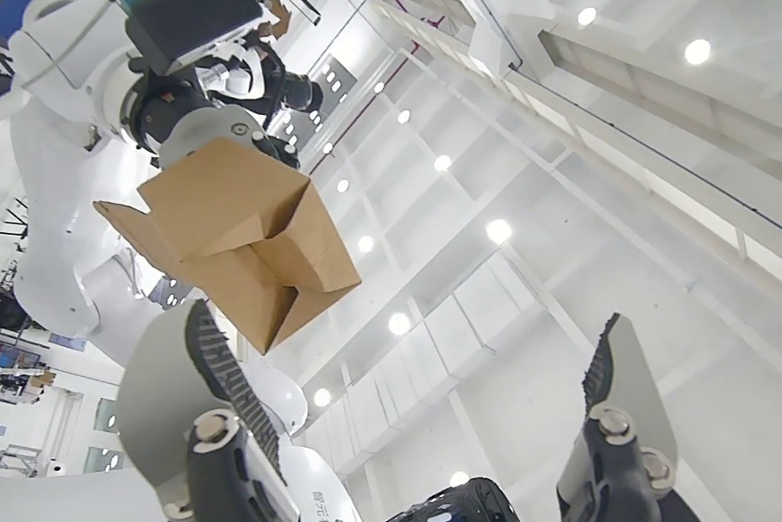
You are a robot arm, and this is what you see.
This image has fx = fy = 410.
Lengthwise, the cardboard at (234,223) comes in at around 13.6 centimeters.
The width of the cardboard at (234,223) is 8.6 centimeters.
